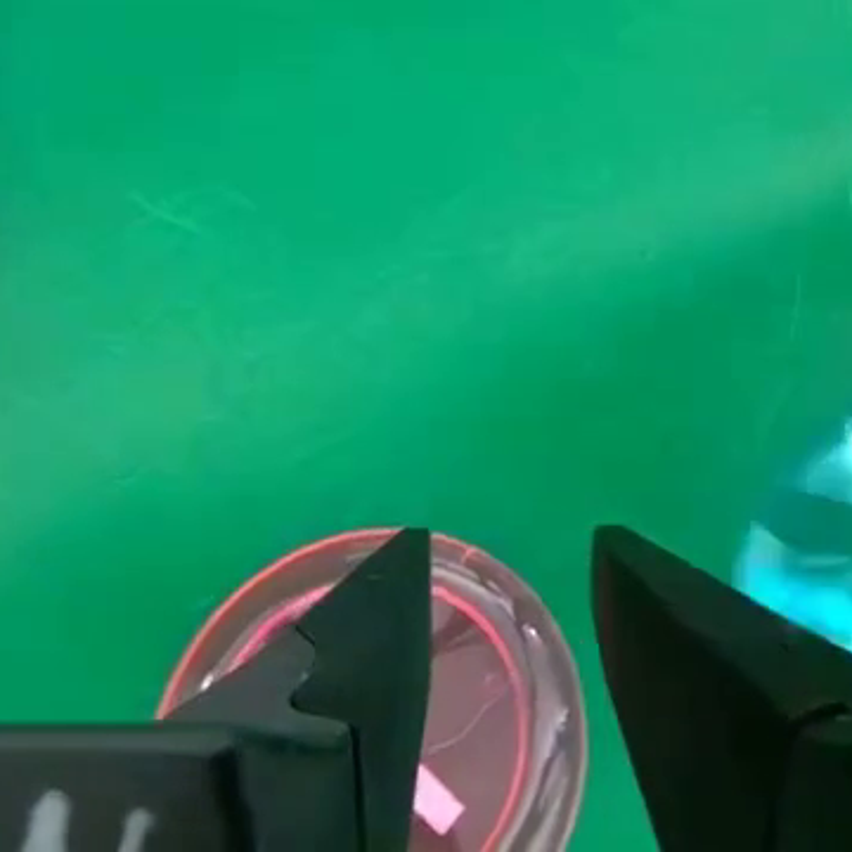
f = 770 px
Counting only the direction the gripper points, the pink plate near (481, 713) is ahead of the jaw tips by 5.4 inches.
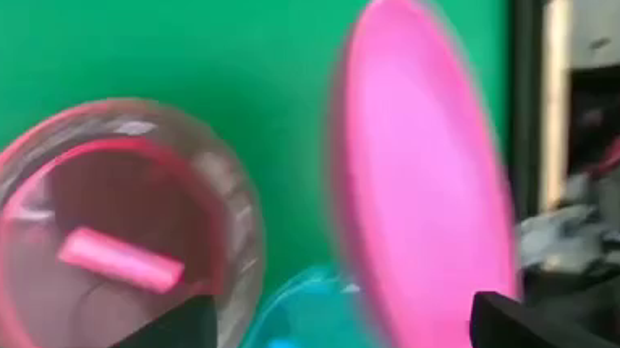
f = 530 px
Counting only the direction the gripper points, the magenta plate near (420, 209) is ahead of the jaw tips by 5.9 inches.
